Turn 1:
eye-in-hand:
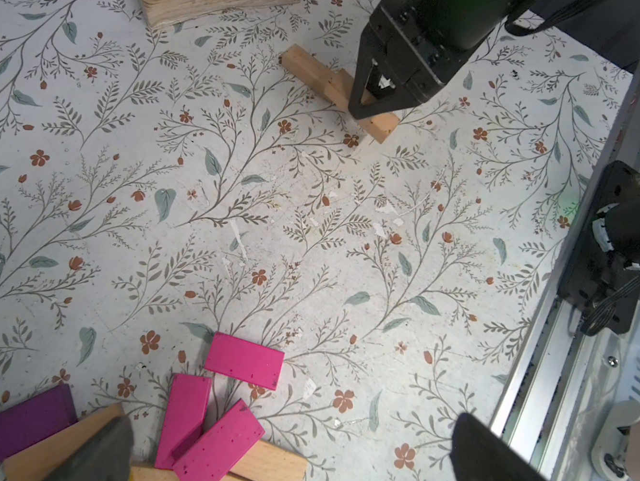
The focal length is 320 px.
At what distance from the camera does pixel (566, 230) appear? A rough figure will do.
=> 15 in
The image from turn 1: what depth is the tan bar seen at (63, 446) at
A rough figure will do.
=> 8 in
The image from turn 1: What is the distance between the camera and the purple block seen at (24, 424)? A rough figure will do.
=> 8 in
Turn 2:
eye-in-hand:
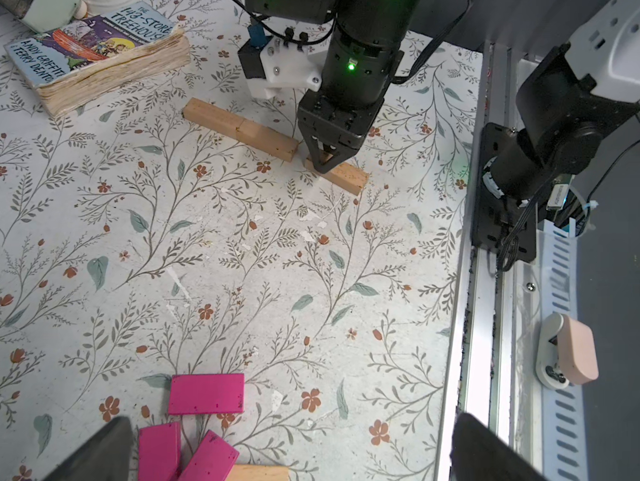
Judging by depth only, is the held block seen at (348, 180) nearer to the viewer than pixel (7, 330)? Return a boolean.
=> false
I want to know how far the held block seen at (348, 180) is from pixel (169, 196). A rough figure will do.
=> 8 in
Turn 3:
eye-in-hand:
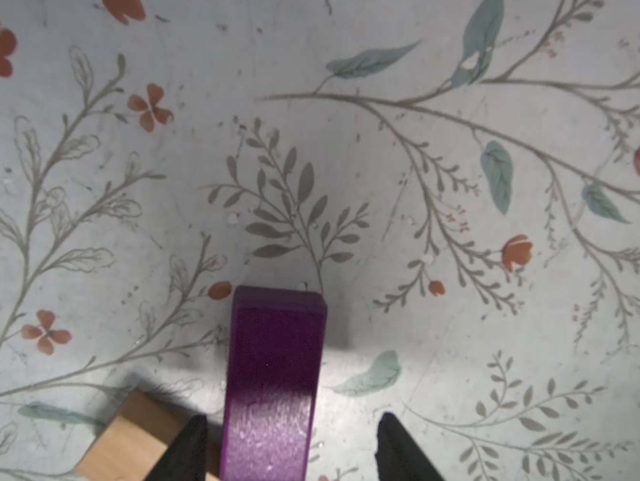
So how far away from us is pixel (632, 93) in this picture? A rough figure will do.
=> 5 in
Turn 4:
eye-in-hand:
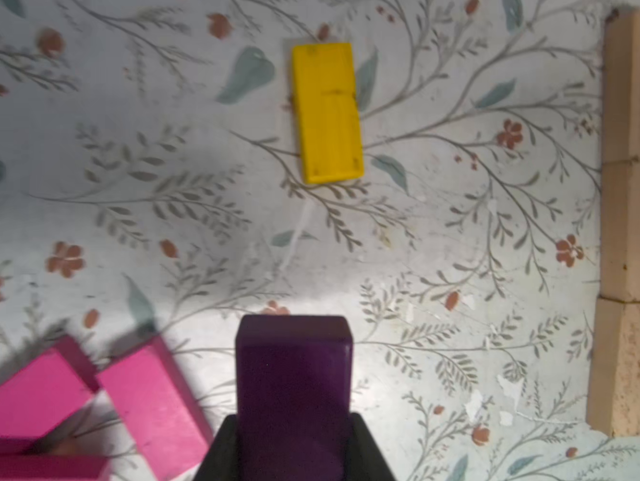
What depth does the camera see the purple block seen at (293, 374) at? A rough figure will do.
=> 3 in
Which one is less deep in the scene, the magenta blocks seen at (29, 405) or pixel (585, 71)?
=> the magenta blocks seen at (29, 405)
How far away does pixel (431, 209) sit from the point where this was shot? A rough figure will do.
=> 7 in
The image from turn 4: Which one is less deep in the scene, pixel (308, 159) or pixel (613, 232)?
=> pixel (308, 159)
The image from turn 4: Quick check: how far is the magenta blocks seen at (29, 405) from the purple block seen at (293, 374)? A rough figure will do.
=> 6 in
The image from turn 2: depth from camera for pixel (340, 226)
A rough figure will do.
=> 15 in
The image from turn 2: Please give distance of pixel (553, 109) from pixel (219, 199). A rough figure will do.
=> 13 in
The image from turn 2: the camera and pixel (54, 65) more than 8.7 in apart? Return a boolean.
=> true
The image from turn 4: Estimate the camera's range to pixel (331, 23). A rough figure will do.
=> 7 in
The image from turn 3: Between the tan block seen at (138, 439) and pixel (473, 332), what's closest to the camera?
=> the tan block seen at (138, 439)
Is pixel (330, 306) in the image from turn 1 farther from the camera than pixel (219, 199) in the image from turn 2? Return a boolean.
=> false
